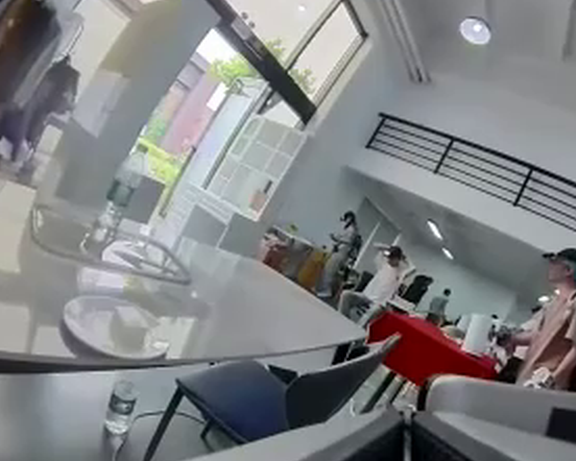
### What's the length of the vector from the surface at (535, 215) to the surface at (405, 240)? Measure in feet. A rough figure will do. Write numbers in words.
thirteen feet

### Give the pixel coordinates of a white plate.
(122, 326)

